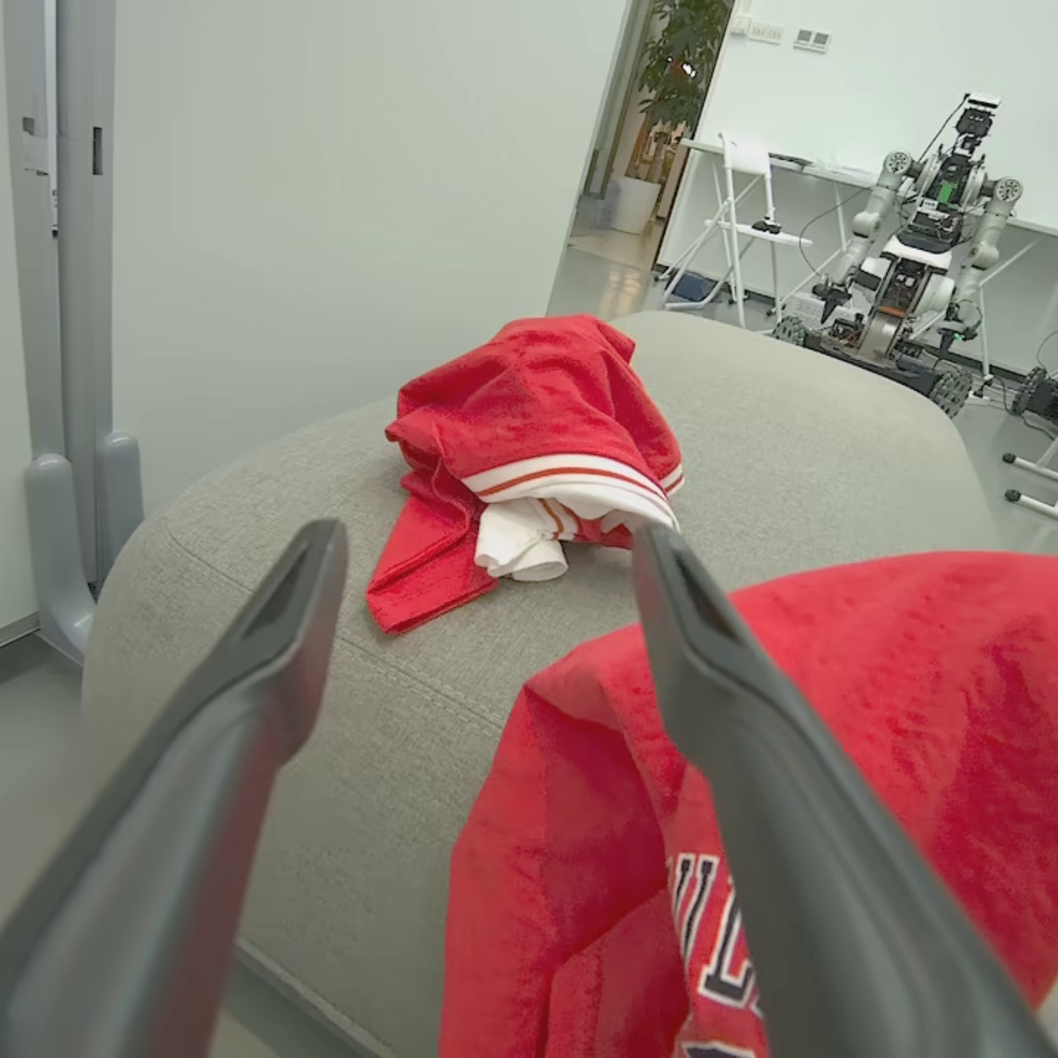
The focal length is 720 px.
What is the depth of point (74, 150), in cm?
52.8
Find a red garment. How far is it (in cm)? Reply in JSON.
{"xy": [526, 428], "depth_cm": 36.1}
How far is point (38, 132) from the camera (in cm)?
50.2
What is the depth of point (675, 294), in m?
3.961
